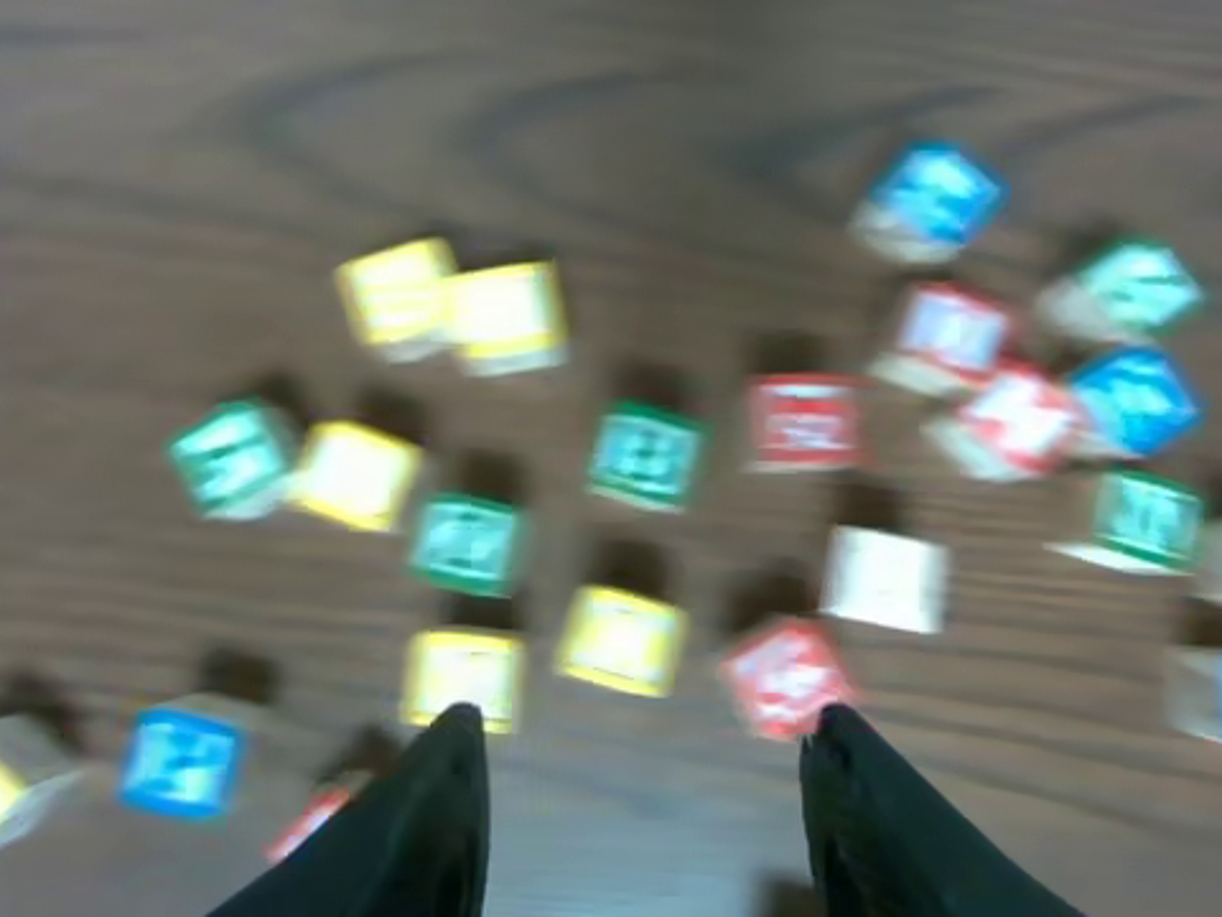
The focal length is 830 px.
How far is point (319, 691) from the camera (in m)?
0.30
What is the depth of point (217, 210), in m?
0.32
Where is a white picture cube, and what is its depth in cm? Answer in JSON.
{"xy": [884, 569], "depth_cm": 27.8}
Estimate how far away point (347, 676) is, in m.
0.30
